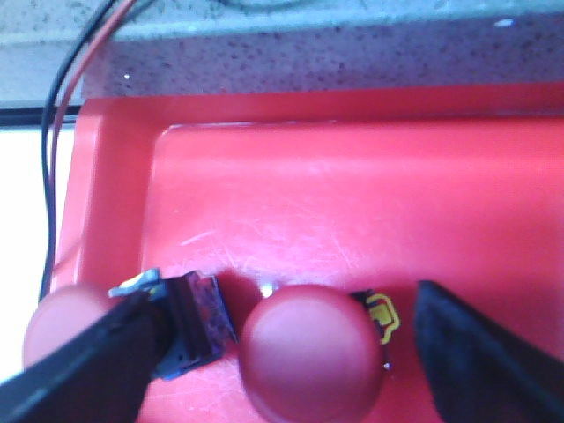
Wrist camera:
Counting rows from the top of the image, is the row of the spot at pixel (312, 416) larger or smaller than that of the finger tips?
Larger.

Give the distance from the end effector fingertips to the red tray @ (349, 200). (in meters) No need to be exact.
Approximately 0.09 metres.

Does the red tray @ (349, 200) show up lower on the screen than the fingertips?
No.

